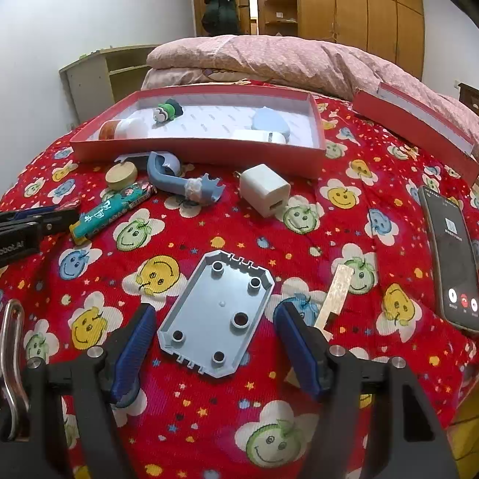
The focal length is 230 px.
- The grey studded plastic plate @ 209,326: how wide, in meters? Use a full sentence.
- The grey studded plastic plate @ 209,326 measures 0.045 m across.
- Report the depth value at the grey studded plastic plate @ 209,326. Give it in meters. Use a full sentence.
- Looking through the camera, the grey studded plastic plate @ 209,326 is about 0.116 m away.
